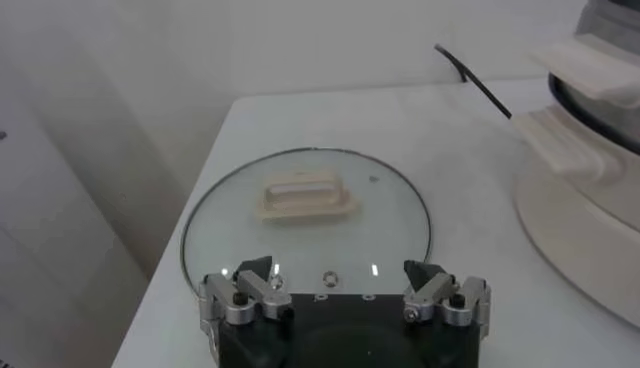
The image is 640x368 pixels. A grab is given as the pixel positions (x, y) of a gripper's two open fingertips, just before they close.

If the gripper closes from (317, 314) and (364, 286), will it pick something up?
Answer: No

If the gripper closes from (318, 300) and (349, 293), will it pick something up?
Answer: No

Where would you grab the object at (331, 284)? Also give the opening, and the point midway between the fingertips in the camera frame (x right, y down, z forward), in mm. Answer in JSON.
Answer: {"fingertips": [[312, 289], [346, 273]], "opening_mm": 37, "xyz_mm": [8, 90, 309]}

